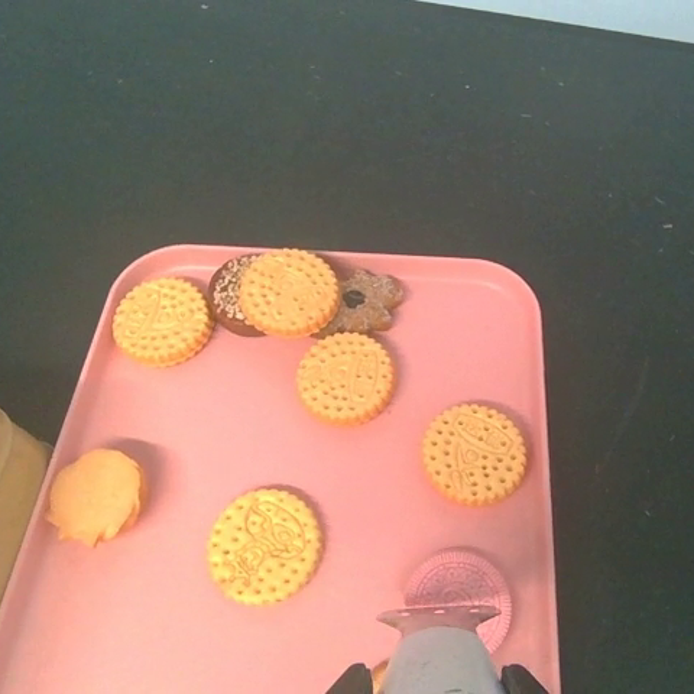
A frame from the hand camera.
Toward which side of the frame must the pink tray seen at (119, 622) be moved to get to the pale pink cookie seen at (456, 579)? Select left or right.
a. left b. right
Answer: b
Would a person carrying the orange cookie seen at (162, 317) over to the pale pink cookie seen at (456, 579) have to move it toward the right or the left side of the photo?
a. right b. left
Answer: a
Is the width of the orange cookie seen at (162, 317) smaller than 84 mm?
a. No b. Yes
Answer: b
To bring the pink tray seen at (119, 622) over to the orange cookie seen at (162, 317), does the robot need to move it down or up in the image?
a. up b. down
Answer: a
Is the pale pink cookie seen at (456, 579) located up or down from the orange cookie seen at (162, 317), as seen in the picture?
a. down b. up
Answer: a
